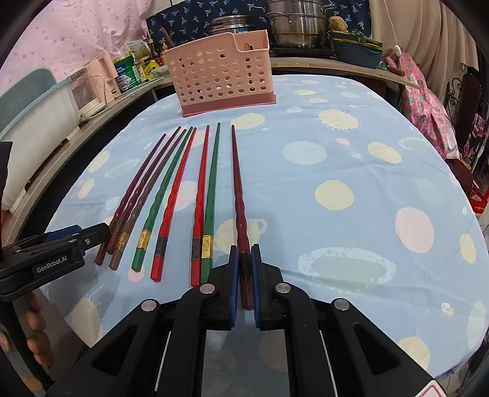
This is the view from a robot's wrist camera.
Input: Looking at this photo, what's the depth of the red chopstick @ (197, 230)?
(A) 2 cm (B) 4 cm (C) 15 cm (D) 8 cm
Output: C
